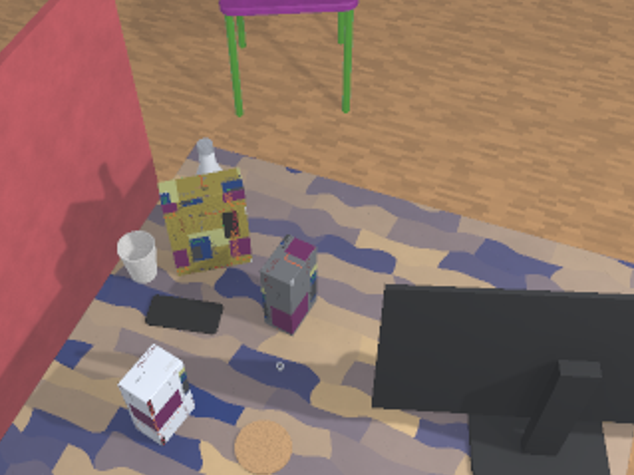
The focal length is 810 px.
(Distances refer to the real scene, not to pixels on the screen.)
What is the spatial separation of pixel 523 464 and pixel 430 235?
498mm

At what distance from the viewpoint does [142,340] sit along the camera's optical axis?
59.13 inches

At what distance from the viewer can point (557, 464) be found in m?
1.349

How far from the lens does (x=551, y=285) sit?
5.186 ft

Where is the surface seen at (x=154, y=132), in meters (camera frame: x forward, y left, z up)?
(2.849, 0.582, 0.376)

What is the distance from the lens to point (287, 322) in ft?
4.852

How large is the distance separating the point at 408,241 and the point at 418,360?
0.490 m

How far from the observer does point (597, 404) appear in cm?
126.2

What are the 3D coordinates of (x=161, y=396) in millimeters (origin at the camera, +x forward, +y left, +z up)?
(1278, 250, -256)

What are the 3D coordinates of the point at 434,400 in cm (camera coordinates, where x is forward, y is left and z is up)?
(128.5, -18.3, -25.7)

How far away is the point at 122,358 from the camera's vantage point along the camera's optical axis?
58.19 inches

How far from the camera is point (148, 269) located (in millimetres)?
1547

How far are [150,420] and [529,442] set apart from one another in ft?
2.017

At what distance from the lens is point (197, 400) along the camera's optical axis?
1426 mm

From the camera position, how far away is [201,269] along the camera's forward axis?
1.594 m
